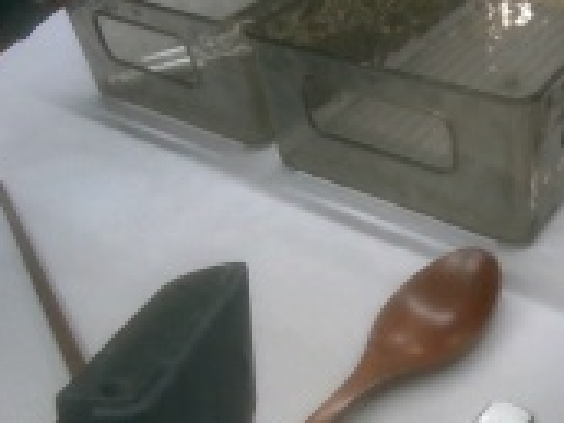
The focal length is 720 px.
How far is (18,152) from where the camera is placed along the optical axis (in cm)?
46.2

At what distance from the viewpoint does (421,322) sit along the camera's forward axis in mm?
265

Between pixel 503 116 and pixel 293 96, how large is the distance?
0.116 m

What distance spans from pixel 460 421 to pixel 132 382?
20.2 centimetres

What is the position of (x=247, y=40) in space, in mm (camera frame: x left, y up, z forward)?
(14, 80, 352)

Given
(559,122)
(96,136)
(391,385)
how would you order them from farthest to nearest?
(96,136) → (559,122) → (391,385)

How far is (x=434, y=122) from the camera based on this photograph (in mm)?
320

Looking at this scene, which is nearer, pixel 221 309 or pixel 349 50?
pixel 221 309

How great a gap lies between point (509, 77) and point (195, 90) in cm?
18.6

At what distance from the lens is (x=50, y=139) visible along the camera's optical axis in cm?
46.7

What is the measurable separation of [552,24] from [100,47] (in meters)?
0.291

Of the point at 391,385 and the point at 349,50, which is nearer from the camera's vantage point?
the point at 391,385

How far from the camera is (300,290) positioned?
31.8 centimetres

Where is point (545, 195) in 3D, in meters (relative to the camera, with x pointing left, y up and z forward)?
(-0.117, 0.008, 0.303)

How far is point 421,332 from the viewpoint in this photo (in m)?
0.263

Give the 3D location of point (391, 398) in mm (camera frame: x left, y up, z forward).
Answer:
(-41, -70, 261)

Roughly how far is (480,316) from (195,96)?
0.225 meters

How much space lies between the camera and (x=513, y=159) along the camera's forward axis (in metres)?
0.280

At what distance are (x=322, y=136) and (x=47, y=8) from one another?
0.425 feet

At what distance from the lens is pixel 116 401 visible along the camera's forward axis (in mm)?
67

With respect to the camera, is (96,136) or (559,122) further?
(96,136)

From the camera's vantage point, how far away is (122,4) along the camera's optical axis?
1.365ft

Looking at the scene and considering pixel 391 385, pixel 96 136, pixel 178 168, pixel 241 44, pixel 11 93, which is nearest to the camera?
pixel 391 385
